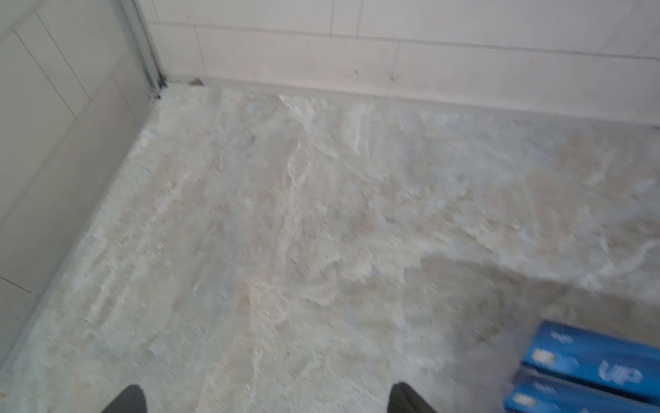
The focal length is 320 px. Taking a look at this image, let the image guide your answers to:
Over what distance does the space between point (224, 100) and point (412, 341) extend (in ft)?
1.343

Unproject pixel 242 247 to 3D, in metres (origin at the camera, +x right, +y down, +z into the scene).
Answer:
(-0.107, 0.046, 0.367)

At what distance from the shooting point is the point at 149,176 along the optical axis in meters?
0.405

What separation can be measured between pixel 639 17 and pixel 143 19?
0.632 metres

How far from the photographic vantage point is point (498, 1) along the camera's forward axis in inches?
17.11

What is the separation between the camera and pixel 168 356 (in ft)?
0.970

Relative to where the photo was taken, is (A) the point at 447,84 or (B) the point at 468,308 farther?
(A) the point at 447,84

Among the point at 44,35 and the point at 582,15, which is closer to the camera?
the point at 44,35

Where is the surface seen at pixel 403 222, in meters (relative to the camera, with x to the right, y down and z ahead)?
(0.081, 0.020, 0.407)

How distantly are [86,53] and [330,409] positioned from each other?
51.2 centimetres

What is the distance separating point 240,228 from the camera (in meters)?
0.380

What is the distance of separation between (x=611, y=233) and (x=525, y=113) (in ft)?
0.591

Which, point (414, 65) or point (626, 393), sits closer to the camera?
point (626, 393)

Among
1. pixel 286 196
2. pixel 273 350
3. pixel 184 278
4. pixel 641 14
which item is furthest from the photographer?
pixel 641 14

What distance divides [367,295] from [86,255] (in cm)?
33.2

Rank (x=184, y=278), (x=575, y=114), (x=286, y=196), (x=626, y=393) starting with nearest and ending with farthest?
(x=626, y=393), (x=184, y=278), (x=286, y=196), (x=575, y=114)

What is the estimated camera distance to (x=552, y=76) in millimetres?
499

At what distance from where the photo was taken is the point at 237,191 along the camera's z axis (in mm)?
408

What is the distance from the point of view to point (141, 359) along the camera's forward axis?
0.290 meters

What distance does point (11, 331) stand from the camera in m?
0.312

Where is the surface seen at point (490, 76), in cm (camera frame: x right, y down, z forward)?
(21.2, -16.7, 50.4)

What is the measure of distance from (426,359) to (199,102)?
1.479 feet

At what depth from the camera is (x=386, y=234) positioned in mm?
396
